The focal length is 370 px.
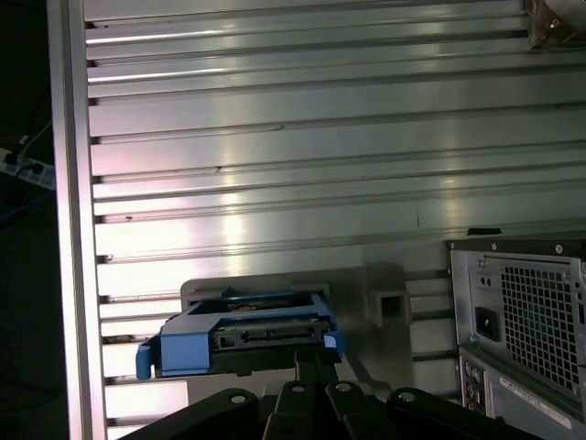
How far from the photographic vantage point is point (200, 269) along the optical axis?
0.361 meters

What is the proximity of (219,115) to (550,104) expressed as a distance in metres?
0.340

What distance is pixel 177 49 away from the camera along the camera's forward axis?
371 millimetres

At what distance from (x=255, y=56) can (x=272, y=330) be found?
28.5 cm

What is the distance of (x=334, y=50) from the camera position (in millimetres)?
371

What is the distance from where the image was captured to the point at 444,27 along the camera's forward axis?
37.2 cm

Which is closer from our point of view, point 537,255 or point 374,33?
point 537,255

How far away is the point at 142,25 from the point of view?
37.1 cm

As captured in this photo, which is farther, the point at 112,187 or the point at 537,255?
the point at 112,187

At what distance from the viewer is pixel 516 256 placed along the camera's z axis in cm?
25.6

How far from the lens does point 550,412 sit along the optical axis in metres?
0.223

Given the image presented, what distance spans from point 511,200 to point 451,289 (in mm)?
109

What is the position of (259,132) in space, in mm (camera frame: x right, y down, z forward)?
(-31, -92, 367)

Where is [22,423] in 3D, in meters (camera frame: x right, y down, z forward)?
(-0.880, 0.652, 1.180)

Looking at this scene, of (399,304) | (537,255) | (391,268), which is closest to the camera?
(537,255)

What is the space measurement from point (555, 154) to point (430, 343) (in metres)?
0.231

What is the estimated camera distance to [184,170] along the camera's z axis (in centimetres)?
36.6

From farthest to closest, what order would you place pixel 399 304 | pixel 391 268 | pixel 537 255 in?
pixel 391 268 → pixel 399 304 → pixel 537 255

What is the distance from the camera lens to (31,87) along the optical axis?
1.220 meters

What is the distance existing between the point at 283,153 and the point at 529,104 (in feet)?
0.847

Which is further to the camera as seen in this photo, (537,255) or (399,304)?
(399,304)

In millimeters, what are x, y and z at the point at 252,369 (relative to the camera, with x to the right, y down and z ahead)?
(-21, 81, 202)

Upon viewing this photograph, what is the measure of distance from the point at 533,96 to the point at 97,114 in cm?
44.6
